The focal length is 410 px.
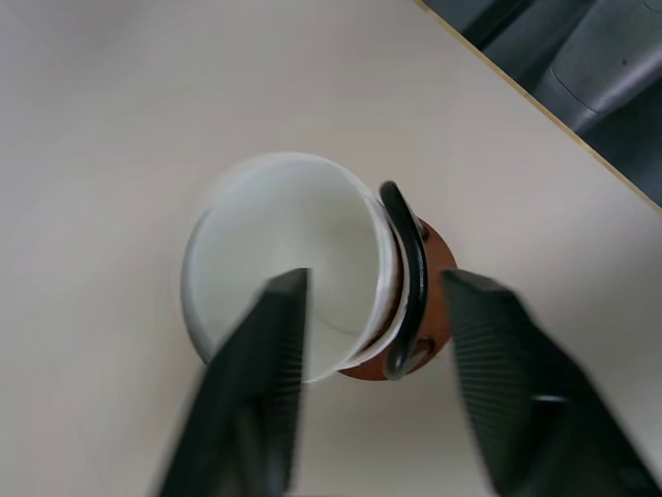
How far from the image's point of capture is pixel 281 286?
0.286 ft

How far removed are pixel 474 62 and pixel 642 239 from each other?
0.145 m

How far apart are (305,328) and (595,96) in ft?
1.476

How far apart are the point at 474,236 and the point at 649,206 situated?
94 mm

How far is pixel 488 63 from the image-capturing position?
25.6 cm

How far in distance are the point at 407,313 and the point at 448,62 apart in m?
0.200

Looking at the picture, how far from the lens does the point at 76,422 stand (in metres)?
0.326

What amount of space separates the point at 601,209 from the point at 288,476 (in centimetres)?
22.9

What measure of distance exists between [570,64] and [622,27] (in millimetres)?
54

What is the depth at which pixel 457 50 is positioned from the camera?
262mm

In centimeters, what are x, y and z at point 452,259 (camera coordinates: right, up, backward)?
(7.2, -0.6, -24.1)

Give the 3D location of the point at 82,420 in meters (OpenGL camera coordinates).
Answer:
(-0.201, -0.139, -0.324)

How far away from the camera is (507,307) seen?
0.250ft

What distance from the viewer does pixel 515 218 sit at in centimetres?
24.1

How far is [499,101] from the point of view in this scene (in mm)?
251

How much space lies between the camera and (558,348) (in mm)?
70

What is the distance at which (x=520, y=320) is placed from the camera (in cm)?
7.4

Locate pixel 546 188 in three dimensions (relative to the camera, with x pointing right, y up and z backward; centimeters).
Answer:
(12.7, 3.6, -23.8)
